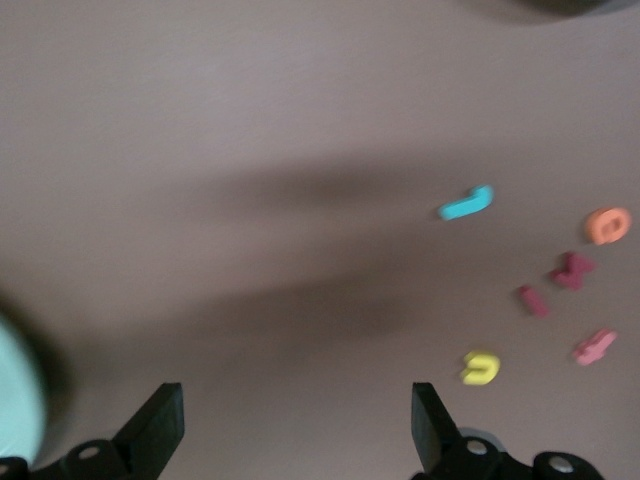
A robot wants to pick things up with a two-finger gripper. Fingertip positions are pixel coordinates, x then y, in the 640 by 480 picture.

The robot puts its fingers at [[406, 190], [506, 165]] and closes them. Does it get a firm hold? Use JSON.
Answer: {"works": false, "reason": "misses"}

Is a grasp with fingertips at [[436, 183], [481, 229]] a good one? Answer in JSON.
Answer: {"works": true}

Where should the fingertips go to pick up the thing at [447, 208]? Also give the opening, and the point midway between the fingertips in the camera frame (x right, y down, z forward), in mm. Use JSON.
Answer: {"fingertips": [[415, 221], [510, 185]], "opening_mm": 70, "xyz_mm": [96, -28, 265]}

